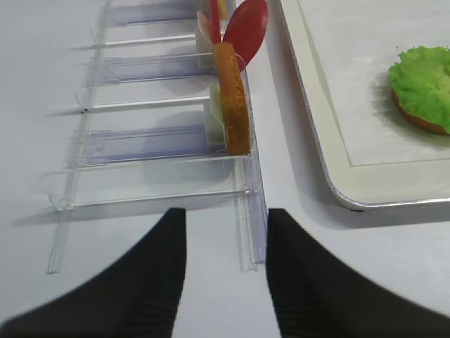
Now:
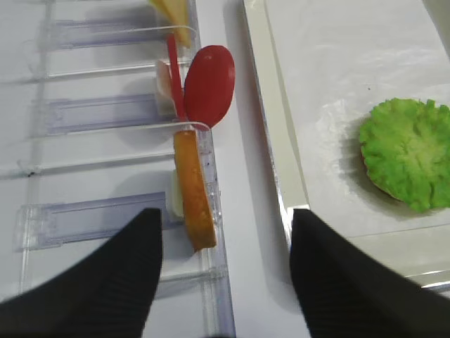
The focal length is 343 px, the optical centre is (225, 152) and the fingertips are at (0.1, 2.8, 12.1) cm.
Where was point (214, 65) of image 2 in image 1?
[250, 11]
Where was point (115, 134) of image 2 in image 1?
[160, 83]
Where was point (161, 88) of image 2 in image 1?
[202, 30]
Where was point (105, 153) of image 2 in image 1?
[151, 97]
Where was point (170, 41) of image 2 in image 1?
out of view
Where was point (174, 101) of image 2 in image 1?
[213, 43]
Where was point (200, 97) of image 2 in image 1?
[236, 40]
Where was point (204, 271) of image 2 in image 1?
[237, 189]
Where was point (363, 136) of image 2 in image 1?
[393, 76]
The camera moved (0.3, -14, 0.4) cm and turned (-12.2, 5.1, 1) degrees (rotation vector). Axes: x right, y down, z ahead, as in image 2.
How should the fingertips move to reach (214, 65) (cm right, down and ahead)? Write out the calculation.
Same point in image 1: (250, 11)
Lens distortion: small
Without the rotation = (250, 11) rotated by (12.2, -5.1, -1) degrees = (217, -84)
Shift in y = -84 - 65 = -149 px
Pixels from centre = -84 - 152 = -236 px
Depth = (focal length * move down - pixels from centre * move ahead) / shift = (343 * (-14) - (-236) * 0.4) / (-149) = (-4802 - (-94.4)) / (-149) = -4707.6 / (-149) = 31.6 cm
Right of the camera = (x - centre x) * depth / focal length = (214 - 225) * 31.6 / 343 = -1.0 cm
Down from the camera = (y - centre y) * depth / focal length = (65 - 152) * 31.6 / 343 = -8.0 cm
From the fingertips = (right, down, depth) - fingertips = (-1.0, -8.0, 31.6) - (0.1, 2.8, 12.1) = (-1.1, -10.8, 19.5) cm
Between the fingers? no
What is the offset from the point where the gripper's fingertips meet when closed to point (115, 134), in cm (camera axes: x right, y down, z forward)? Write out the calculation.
Same point in image 1: (160, 83)
Lens distortion: small
Without the rotation = (160, 83) rotated by (12.2, -5.1, -1) degrees = (120, 1)
Shift in y = 1 - 134 = -133 px
Pixels from centre = 1 - 152 = -151 px
Depth = (focal length * move down - pixels from centre * move ahead) / shift = (343 * (-14) - (-151) * 0.4) / (-133) = (-4802 - (-60.4)) / (-133) = -4741.6 / (-133) = 35.7 cm
Right of the camera = (x - centre x) * depth / focal length = (115 - 225) * 35.7 / 343 = -11.4 cm
Down from the camera = (y - centre y) * depth / focal length = (134 - 152) * 35.7 / 343 = -1.9 cm
From the fingertips = (right, down, depth) - fingertips = (-11.4, -1.9, 35.7) - (0.1, 2.8, 12.1) = (-11.5, -4.7, 23.6) cm
Between the fingers? no
